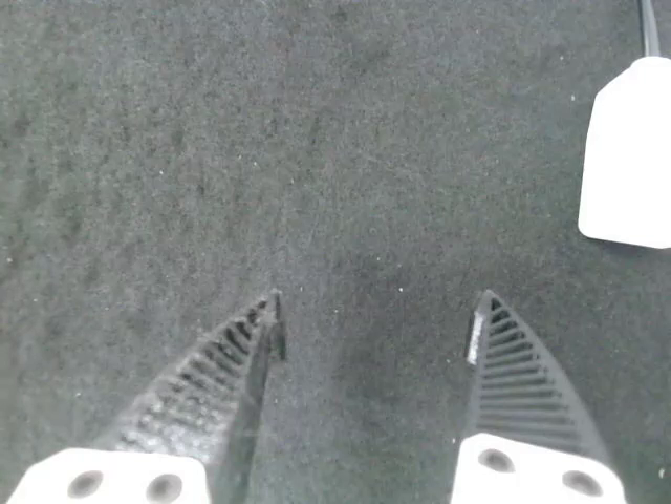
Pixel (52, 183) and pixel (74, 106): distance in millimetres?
About 28 mm
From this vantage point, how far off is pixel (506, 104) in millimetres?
About 156 mm
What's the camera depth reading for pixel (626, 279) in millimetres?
About 146 mm
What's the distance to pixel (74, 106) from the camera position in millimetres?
About 167 mm
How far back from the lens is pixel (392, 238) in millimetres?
About 153 mm
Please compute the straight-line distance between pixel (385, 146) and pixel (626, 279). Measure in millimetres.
About 85 mm
